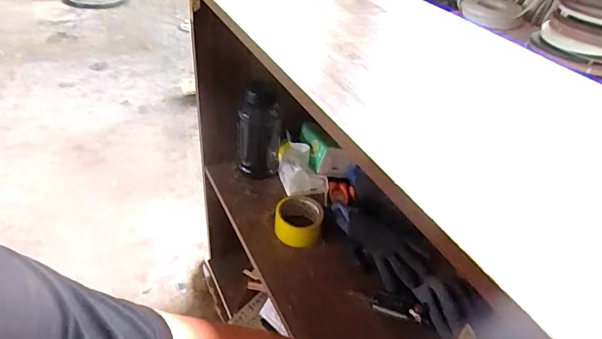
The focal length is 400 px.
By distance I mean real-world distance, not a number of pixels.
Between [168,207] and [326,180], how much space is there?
35.29 inches

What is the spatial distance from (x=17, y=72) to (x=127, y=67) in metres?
0.574

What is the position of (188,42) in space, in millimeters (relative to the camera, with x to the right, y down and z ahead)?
(-757, -860, 2710)

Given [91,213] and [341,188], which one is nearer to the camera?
[341,188]

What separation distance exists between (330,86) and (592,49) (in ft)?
5.321

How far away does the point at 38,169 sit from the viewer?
1656mm

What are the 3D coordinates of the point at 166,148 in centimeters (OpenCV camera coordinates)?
(-58.9, -9.1, 176.5)

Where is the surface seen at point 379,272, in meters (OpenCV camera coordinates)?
(0.144, 0.190, 0.743)

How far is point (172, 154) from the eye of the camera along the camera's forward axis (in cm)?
172.4

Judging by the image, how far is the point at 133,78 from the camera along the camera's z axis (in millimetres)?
2459

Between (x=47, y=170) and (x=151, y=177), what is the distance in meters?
0.461

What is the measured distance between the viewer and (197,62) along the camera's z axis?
2.823 ft

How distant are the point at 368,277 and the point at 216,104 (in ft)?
1.633

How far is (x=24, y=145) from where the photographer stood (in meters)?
1.683

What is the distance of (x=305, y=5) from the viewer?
2.799 ft

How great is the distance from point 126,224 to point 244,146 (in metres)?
0.883

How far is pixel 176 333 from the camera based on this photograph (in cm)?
31.0

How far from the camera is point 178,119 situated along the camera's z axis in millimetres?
1956

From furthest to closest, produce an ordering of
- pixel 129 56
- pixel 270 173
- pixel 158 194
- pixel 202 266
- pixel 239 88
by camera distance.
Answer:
pixel 129 56 > pixel 158 194 > pixel 202 266 > pixel 270 173 > pixel 239 88

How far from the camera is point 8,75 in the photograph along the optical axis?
214.3cm

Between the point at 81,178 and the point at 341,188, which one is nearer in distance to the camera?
the point at 341,188

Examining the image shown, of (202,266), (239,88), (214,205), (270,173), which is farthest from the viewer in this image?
(202,266)
